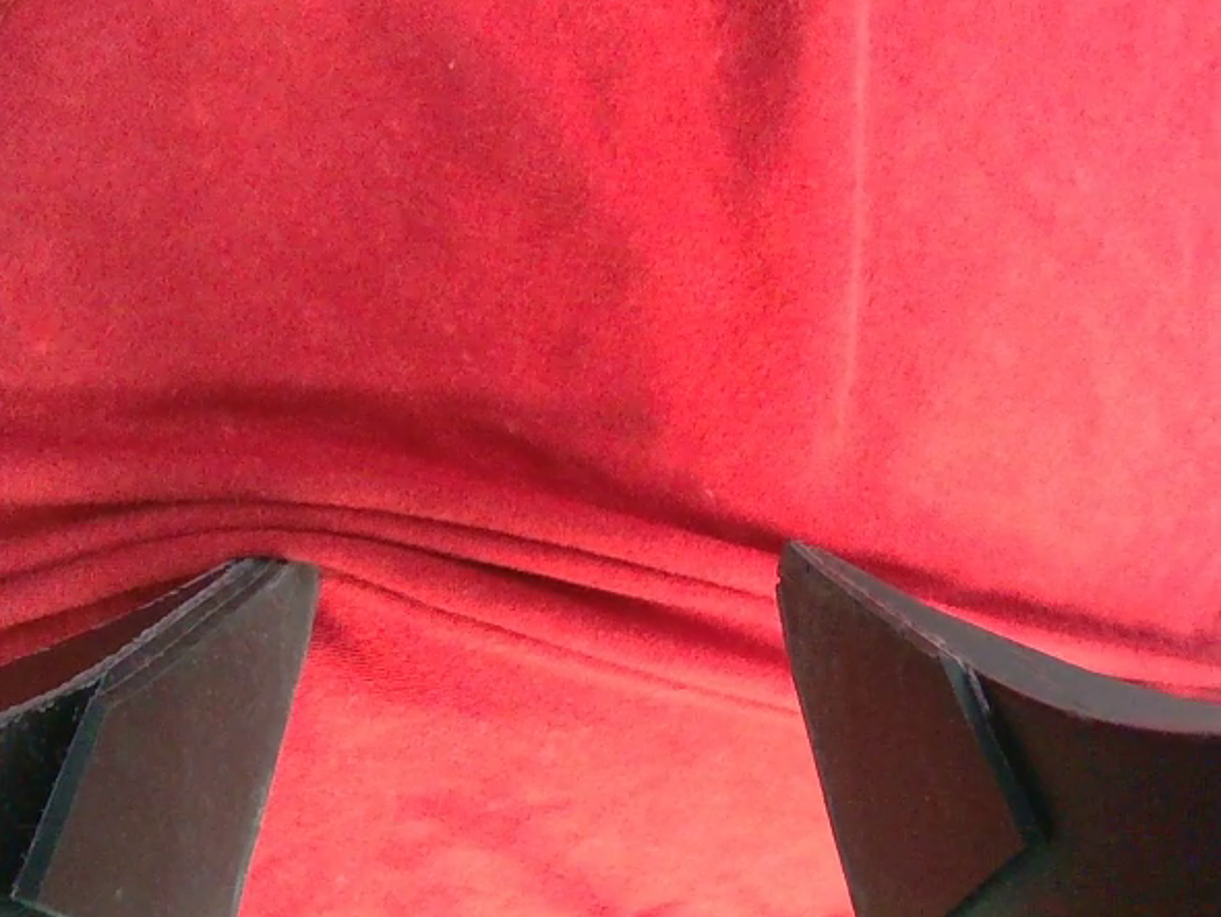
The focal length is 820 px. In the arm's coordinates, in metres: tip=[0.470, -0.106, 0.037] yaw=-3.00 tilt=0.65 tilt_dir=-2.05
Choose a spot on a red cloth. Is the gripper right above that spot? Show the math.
Red cloth: pixel (510, 292)
Spot straight below the gripper: (524, 541)
Offset right in the picture ~ -0.001 m
Offset up in the picture ~ 0.048 m
Picture right, in the arm's axes = (cos(yaw), sin(yaw)) = (cos(-3.00), sin(-3.00)) = (-0.990, -0.141)
Picture up, in the arm's axes = (-sin(yaw), cos(yaw)) = (0.141, -0.990)
Move = offset right * picture right + offset up * picture up = -0.001 * (-0.990, -0.141) + 0.048 * (0.141, -0.990) = (0.008, -0.047) m
Target = tip + move = (0.470, -0.106) + (0.008, -0.047) = (0.478, -0.153) m
Distance to move = sqrt(0.008**2 + (-0.047)**2) = 0.048 m
Lined up (within 0.02 m)? 0.048 >= 0.02, so no
